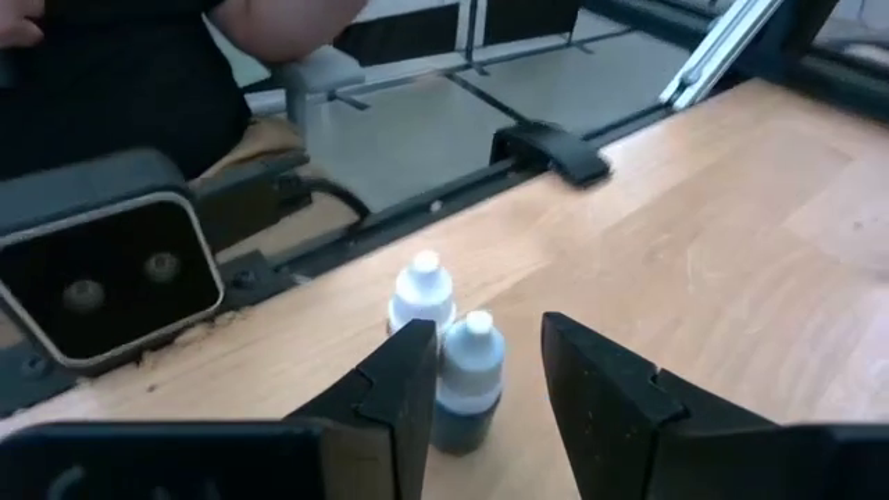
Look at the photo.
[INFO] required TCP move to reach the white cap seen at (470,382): 0.5 centimeters to the left; 0.7 centimeters down; 1.2 centimeters back.
